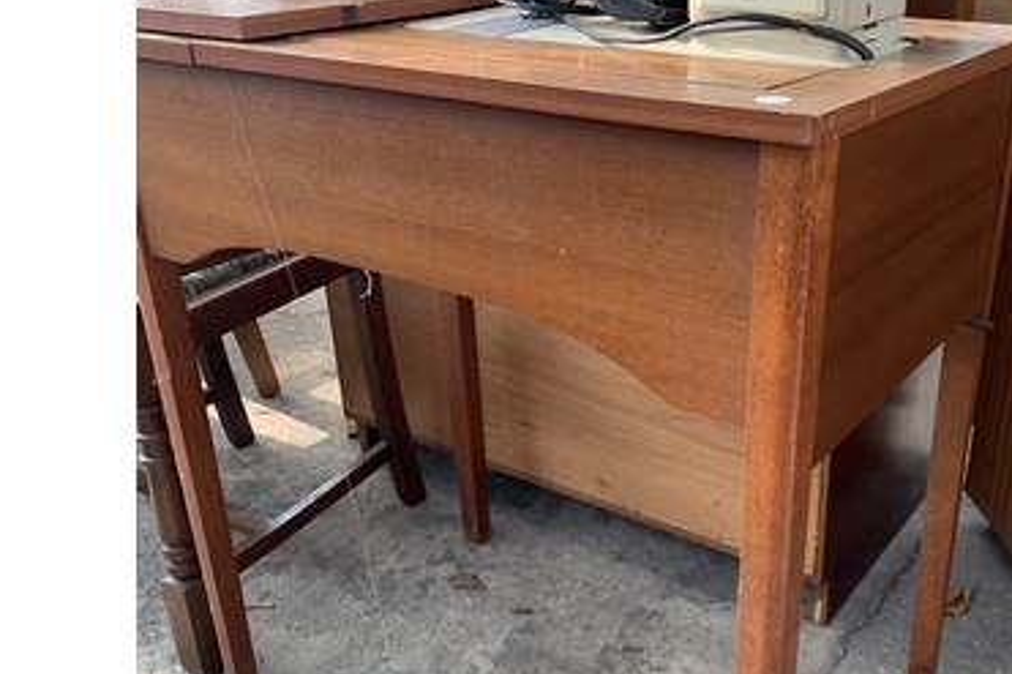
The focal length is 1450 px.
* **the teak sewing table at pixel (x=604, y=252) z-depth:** 40 inches.
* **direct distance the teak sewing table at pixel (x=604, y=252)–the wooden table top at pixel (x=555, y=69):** 5 inches.
